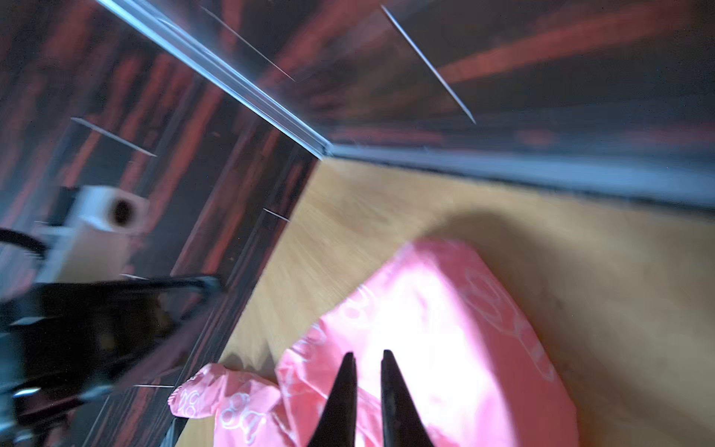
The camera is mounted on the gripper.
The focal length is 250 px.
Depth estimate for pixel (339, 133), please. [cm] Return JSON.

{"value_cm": 44.3}

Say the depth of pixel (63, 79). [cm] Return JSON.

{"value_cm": 41.8}

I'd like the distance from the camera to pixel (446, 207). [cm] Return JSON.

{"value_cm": 24.2}

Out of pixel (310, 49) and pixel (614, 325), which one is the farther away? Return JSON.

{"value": "pixel (310, 49)"}

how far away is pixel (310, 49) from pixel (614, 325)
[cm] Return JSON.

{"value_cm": 29.8}

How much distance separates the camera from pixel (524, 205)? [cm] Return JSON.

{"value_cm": 18.9}

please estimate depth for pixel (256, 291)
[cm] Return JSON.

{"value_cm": 51.6}

